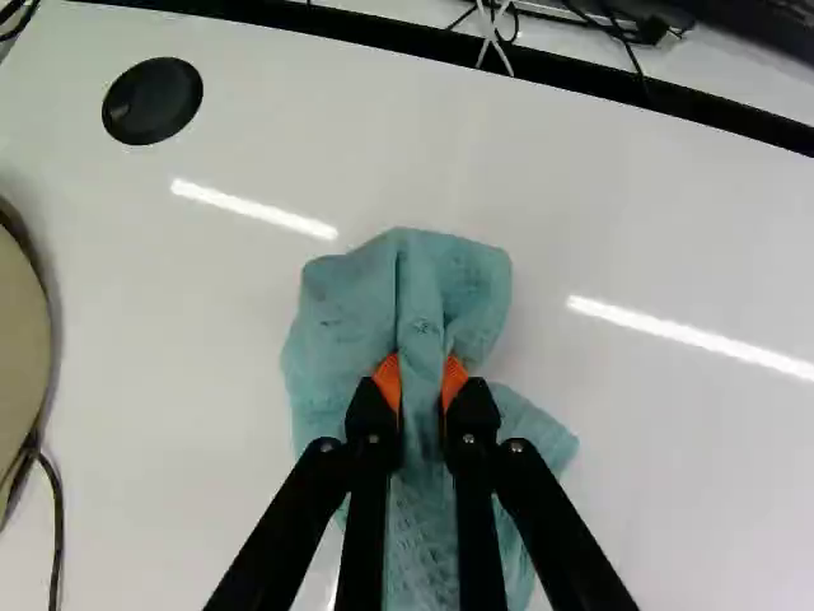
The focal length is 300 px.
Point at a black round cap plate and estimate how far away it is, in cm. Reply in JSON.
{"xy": [157, 96], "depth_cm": 24.9}
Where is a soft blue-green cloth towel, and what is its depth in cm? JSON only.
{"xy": [425, 295], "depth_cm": 16.9}
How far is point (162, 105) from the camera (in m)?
0.25
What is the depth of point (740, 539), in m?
0.19
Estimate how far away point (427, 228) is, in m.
0.23
